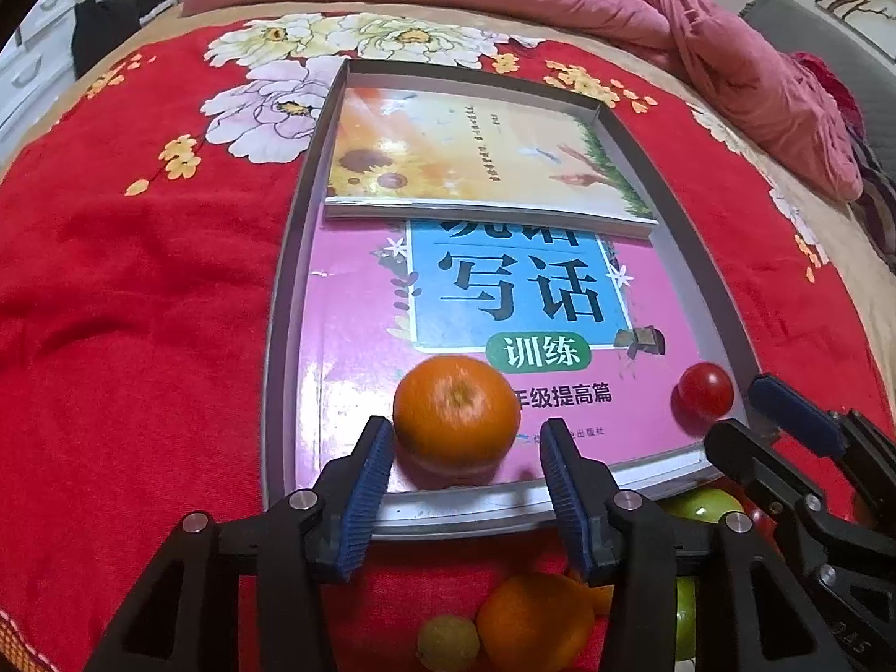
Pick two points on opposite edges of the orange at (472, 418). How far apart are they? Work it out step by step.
True span ≈ 4.1 cm
Edge pixels: (394, 425), (521, 415)
Span in the image = √((521 - 394)² + (425 - 415)²) = 127 px
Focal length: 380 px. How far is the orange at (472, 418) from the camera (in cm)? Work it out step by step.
Depth = focal length · true span / span in the image = 380 · 4.1 / 127 = 12.3 cm
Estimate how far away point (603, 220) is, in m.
0.214
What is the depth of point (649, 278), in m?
0.217
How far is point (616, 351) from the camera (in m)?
0.181
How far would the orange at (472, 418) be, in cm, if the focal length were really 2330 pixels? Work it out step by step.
Depth = focal length · true span / span in the image = 2330 · 4.1 / 127 = 75.2 cm
